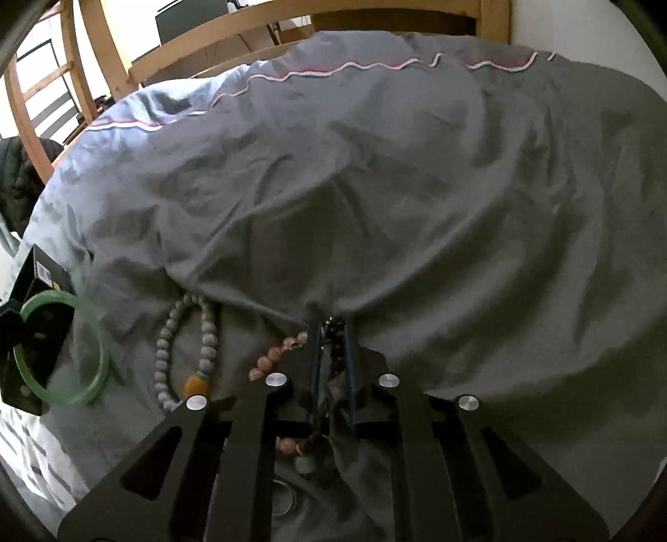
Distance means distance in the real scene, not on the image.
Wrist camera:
Prompt: distance the spot at 263,219 and the spot at 261,388
Response: roughly 9.6 centimetres

Prompt: Given 15 centimetres, is the spot at 261,388 nearer the camera than that?
Response: yes

Prompt: Need depth of the spot at 263,219 from the camera.
Response: roughly 14.0 centimetres

Prompt: Between the spot at 391,349 and the spot at 444,93, which is further from where the shot was taken?
Response: the spot at 444,93

Prompt: How far from the spot at 432,332 is the spot at 444,93?
Response: roughly 22.2 centimetres

Prompt: Can you tell how far the spot at 496,374 is from the camera?
Response: roughly 9.1 centimetres

Prompt: what's the real distance the spot at 391,349 to the spot at 501,347
Response: roughly 5.3 centimetres

